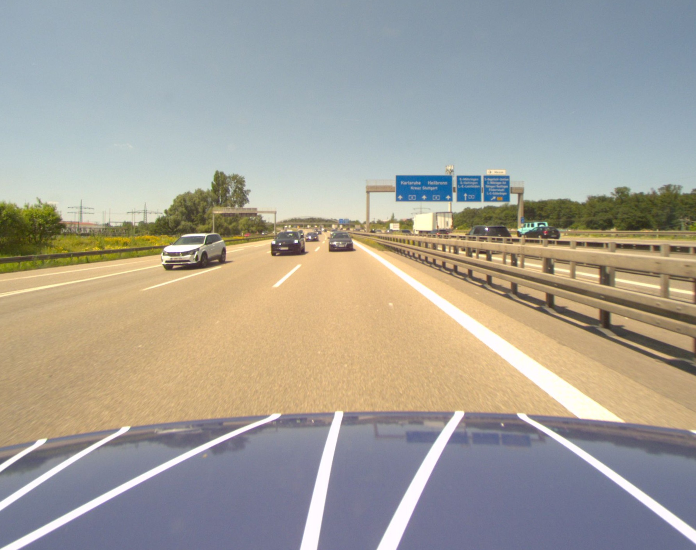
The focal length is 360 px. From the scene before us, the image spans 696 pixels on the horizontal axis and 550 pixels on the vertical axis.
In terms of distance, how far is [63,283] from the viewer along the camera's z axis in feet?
43.8

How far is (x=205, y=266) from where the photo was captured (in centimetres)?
1651

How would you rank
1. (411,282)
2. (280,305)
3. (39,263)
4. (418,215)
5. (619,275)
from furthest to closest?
(418,215) > (39,263) > (411,282) > (280,305) > (619,275)

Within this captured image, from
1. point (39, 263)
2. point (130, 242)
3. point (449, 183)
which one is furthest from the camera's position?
point (449, 183)

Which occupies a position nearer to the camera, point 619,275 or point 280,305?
point 619,275

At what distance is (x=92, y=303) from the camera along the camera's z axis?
9.14 m

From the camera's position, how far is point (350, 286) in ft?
34.5

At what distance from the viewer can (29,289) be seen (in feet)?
39.6

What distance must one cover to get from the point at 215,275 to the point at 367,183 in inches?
1769

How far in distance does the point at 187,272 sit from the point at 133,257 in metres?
14.9

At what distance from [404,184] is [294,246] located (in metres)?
36.5

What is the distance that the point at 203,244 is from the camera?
702 inches

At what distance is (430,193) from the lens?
55021 mm

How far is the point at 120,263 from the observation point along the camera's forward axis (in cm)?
2286

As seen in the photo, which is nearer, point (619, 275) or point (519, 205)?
point (619, 275)

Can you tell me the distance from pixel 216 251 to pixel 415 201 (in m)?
42.4

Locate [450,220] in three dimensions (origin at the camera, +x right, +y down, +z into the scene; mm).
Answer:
(15508, -8337, 53776)

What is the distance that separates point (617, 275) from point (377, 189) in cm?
5235

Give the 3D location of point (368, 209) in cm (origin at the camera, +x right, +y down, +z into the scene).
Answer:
(325, -1041, 5551)

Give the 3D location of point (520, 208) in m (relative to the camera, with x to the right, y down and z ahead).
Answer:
(27.41, -10.77, 56.36)

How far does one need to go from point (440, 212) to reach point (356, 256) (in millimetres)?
36197

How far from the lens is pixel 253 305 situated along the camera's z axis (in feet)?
27.2
